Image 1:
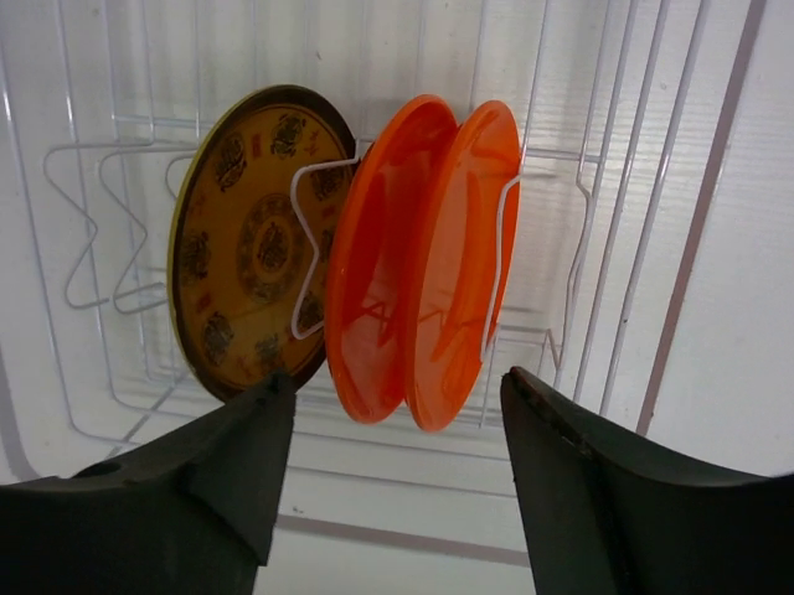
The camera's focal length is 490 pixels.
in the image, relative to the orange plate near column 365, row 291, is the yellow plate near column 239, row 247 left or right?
left
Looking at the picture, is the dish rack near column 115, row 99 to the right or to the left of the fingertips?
left
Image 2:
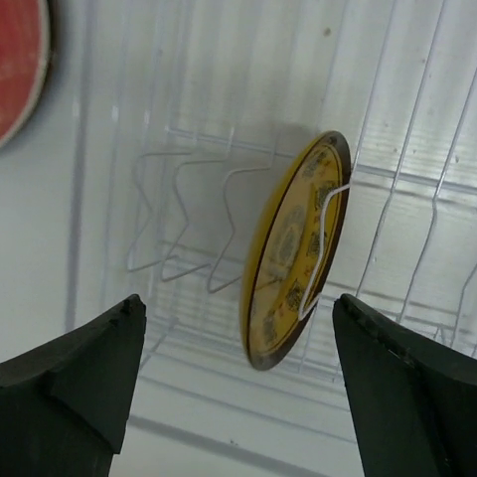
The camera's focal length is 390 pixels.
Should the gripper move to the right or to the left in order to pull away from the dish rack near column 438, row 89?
left
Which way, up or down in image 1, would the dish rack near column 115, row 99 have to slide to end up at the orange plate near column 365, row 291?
down
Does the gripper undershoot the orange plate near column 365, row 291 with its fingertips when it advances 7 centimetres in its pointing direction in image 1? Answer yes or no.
no
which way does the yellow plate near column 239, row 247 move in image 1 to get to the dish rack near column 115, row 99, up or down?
up
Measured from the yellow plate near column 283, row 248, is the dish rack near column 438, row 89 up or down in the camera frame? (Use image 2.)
up
